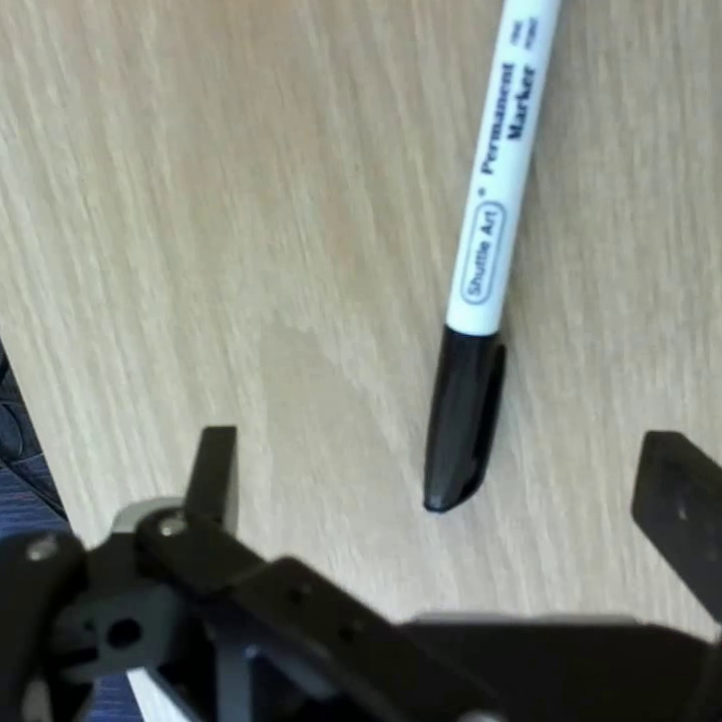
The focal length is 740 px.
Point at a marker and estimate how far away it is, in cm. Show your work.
Pixel: (490, 232)
Opposite edges: (459, 250), (512, 258)
Size in pixels = sqrt((512 - 459)^2 + (258 - 250)^2) = 54 px
True size: about 1.3 cm
Depth = focal length * true size / size in pixels = 740 * 1.3 / 54 = 17.8 cm
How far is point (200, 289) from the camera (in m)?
0.203
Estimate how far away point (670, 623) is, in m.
0.217
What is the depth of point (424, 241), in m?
0.186
